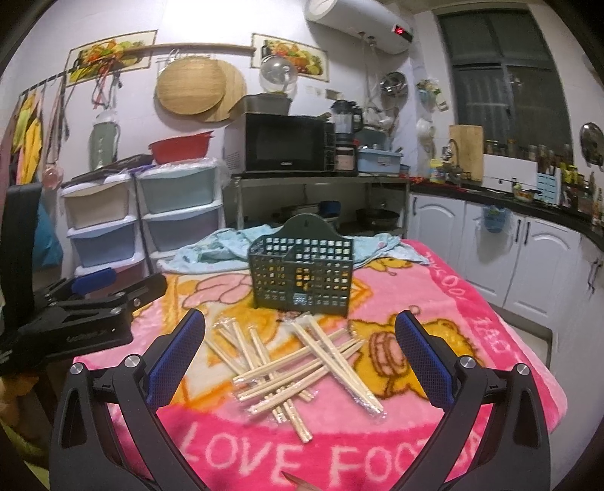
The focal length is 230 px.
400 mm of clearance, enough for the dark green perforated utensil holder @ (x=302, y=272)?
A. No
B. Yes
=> B
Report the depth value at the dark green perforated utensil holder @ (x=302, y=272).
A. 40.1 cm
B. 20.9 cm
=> A
